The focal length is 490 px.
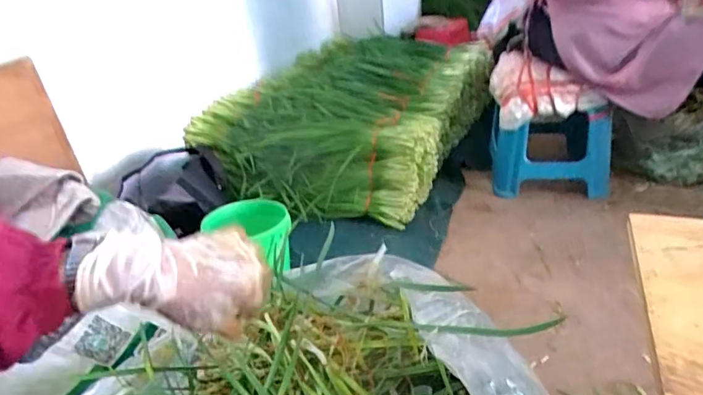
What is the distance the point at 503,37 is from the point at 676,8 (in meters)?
0.84

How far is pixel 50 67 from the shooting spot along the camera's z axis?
1.25 metres

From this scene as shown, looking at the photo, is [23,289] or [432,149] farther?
[432,149]

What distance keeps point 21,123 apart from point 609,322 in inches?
51.07

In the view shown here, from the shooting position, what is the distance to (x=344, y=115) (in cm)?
172.3

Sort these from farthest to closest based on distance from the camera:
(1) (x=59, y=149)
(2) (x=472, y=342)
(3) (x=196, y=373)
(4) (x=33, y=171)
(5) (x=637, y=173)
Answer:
1. (5) (x=637, y=173)
2. (1) (x=59, y=149)
3. (4) (x=33, y=171)
4. (3) (x=196, y=373)
5. (2) (x=472, y=342)

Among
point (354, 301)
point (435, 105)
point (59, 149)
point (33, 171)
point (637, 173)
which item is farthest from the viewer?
point (435, 105)

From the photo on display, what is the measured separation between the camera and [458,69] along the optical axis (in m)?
1.84

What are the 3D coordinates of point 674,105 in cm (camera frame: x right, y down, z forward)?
(76.7, -21.8, 116.1)

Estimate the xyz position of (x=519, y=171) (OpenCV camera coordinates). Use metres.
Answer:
(0.483, -0.076, 1.406)

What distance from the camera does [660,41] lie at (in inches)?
40.88

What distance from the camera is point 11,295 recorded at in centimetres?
31.6

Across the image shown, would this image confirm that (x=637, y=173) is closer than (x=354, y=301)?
No

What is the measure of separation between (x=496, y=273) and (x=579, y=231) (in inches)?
9.70

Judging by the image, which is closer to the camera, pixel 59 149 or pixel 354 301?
pixel 354 301

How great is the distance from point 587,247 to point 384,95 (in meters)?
0.96

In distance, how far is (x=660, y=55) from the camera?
1058mm

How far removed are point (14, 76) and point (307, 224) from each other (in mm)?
788

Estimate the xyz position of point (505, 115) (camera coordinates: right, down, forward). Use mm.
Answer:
(410, -218, 1300)

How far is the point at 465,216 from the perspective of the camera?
1434 millimetres

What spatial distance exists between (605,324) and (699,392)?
78.8 centimetres

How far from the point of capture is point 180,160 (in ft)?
4.65

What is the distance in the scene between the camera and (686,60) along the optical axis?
106.9 cm
